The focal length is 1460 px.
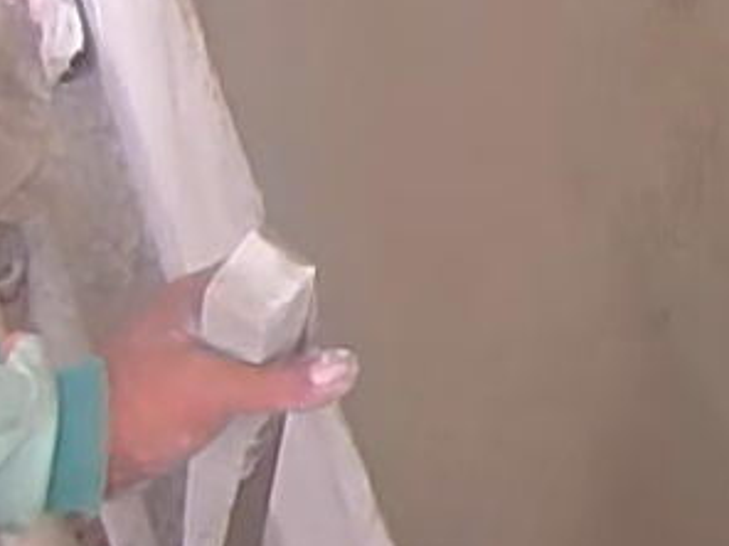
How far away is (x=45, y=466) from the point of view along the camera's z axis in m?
0.60

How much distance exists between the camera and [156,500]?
1888mm

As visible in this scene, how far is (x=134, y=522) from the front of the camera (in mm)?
1867

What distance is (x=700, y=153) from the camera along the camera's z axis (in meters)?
0.56

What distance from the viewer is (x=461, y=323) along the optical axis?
4.416 feet

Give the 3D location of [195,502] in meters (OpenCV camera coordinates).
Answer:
(-0.089, 0.121, 0.775)

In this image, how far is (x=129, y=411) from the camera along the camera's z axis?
1.942 feet

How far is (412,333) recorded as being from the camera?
1.38 m

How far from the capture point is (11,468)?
59.2cm

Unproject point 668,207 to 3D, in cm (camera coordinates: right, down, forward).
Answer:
(12.4, -2.7, 59.9)

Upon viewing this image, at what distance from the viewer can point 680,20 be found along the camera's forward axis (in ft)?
1.75

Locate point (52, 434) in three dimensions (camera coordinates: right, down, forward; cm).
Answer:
(-12.7, 6.6, 59.6)

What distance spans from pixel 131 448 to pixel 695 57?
0.886 feet
